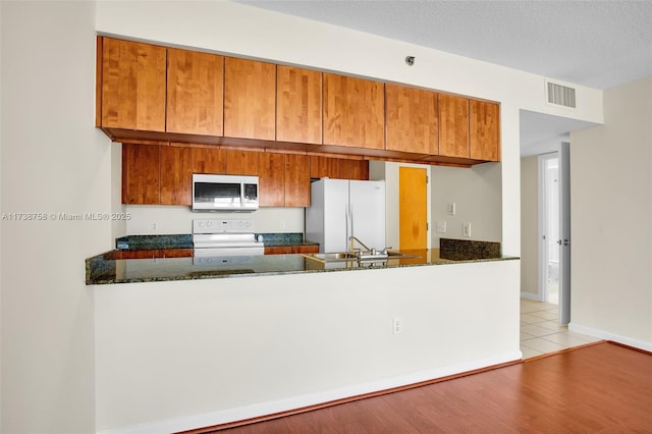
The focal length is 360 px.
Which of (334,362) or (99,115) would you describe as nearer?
(99,115)

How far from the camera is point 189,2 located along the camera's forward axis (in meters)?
2.11

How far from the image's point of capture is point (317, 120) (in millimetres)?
2426

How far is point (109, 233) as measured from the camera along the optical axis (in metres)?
2.29

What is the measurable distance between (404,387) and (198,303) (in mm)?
1543

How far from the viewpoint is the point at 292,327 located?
2.25 metres

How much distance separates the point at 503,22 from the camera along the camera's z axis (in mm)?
2393

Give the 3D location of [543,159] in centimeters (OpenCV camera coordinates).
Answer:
(320, -85, 530)

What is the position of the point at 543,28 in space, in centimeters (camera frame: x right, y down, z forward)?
(148, -128, 245)

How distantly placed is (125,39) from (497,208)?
9.77 feet

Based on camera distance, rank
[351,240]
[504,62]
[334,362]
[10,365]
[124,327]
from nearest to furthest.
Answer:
[10,365] < [124,327] < [334,362] < [504,62] < [351,240]

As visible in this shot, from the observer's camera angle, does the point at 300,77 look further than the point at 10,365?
Yes

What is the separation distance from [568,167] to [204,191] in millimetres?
4278

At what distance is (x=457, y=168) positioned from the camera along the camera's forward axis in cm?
351

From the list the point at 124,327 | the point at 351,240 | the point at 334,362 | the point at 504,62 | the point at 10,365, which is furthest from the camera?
the point at 351,240

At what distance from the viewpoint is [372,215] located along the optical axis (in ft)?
15.8

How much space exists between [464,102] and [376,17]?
1.05 meters

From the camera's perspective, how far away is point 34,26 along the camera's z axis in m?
1.26

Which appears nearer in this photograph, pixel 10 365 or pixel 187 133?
pixel 10 365

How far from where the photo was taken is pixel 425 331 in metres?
2.65

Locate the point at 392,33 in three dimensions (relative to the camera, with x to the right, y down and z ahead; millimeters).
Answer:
(471, -1297, 2537)

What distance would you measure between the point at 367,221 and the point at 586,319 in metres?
2.62

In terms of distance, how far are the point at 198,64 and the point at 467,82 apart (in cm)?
207
